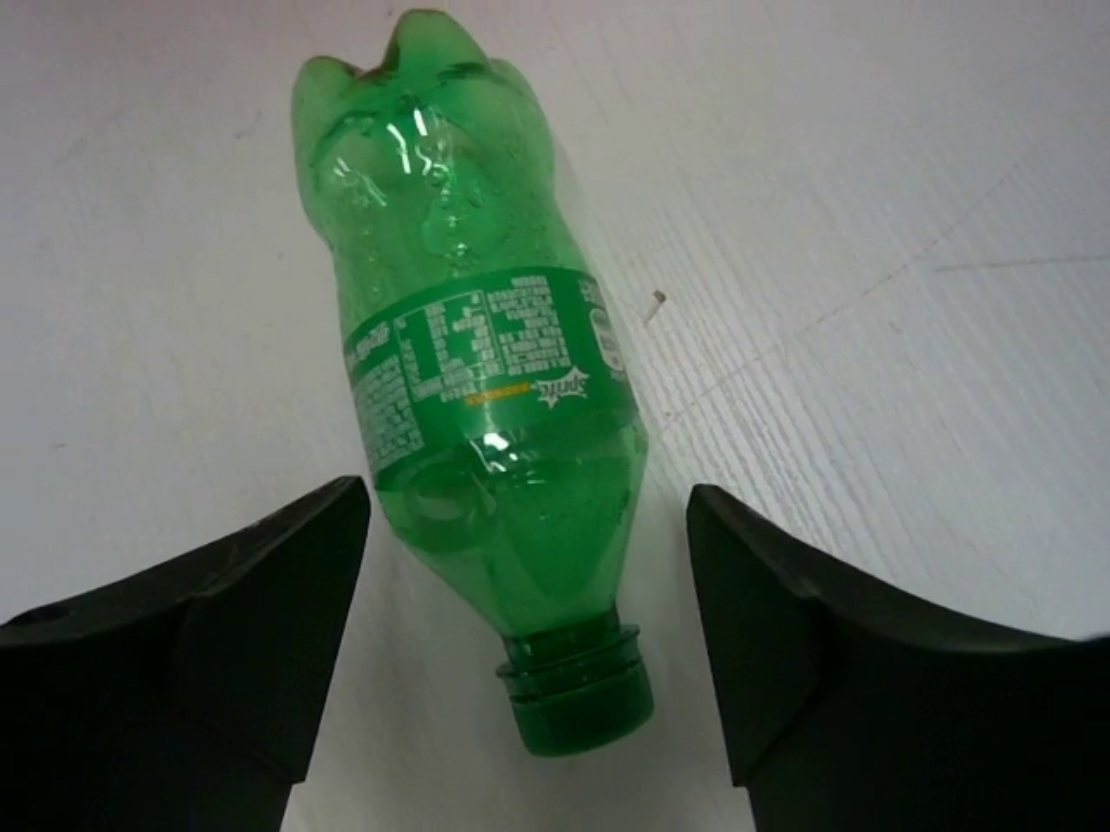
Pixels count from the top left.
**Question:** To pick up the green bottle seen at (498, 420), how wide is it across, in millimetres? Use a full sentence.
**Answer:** The real width of the green bottle seen at (498, 420) is roughly 56 millimetres.

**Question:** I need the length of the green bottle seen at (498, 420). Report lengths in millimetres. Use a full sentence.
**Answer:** In real life, the green bottle seen at (498, 420) is about 156 millimetres long.

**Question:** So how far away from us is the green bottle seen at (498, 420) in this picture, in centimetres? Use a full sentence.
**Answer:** The camera sees the green bottle seen at (498, 420) at a depth of 12.7 centimetres.

